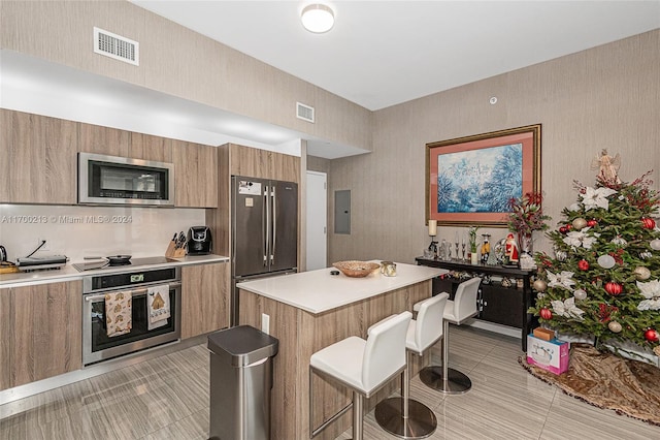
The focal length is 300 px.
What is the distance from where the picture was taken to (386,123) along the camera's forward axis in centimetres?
494

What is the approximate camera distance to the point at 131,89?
2658 mm

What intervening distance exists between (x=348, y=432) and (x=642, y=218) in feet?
9.63

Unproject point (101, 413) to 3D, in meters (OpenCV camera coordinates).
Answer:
(-1.68, 1.42, 2.21)

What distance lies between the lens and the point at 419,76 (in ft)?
12.5

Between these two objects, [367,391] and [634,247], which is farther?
[634,247]

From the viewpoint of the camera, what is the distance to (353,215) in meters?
5.46

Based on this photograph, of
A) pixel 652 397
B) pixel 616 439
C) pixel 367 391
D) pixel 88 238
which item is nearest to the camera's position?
pixel 367 391

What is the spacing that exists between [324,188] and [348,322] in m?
3.91

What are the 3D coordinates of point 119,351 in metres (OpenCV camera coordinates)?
(-1.93, 1.20, 2.76)

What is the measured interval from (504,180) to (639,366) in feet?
7.11

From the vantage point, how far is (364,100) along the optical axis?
4.61 meters

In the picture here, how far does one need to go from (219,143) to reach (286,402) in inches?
131

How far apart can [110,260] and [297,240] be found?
6.91ft

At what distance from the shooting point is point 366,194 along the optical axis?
5238 millimetres

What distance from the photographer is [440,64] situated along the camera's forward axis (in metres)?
3.51

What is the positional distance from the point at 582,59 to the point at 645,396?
321 cm

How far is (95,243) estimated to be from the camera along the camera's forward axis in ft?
10.3

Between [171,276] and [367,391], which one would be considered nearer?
[367,391]

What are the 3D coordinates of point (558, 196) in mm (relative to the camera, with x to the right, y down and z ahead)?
(2531, -257, 3340)

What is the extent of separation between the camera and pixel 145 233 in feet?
11.4

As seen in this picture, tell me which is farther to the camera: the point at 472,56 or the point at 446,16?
the point at 472,56

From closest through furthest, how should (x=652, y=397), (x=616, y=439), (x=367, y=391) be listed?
(x=367, y=391), (x=616, y=439), (x=652, y=397)
